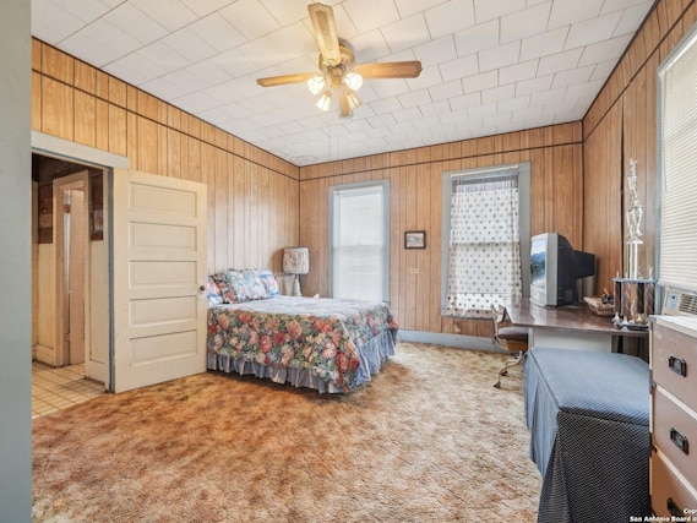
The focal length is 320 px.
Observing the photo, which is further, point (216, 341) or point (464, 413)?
point (216, 341)

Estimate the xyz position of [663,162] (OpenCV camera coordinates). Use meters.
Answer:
(1.92, -0.61, 2.01)

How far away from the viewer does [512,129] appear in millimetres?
4124

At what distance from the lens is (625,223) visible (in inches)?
103

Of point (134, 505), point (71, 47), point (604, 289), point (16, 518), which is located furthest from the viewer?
point (604, 289)

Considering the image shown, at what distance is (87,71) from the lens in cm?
273

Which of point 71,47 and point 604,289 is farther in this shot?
point 604,289

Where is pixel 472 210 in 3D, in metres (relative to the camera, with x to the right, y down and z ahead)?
(1.67, -0.70, 4.41)

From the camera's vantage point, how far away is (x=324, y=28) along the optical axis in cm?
194

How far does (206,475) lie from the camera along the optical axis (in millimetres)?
1769

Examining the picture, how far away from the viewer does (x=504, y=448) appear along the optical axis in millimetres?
2082

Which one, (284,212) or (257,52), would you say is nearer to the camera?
(257,52)

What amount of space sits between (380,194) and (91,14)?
3.67 m

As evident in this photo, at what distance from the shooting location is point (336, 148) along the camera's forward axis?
187 inches

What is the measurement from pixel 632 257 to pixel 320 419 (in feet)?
8.09

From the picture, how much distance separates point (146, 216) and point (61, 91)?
3.69 feet

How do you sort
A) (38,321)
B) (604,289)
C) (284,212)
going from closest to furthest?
(604,289) < (38,321) < (284,212)

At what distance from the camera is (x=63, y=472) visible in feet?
5.85

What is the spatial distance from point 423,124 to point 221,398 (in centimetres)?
367

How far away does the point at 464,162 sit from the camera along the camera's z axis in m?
4.44

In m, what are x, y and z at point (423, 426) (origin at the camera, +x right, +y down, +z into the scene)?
(0.54, 1.20, 2.36)

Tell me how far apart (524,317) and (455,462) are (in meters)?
1.09

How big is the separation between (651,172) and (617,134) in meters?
0.81
